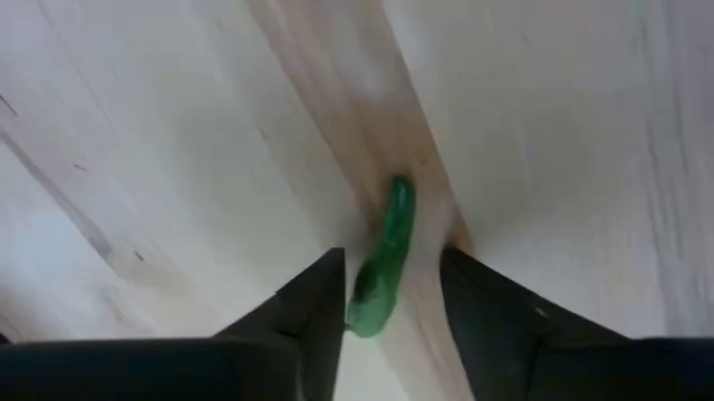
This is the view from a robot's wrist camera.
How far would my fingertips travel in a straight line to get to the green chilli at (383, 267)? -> 1.6 cm
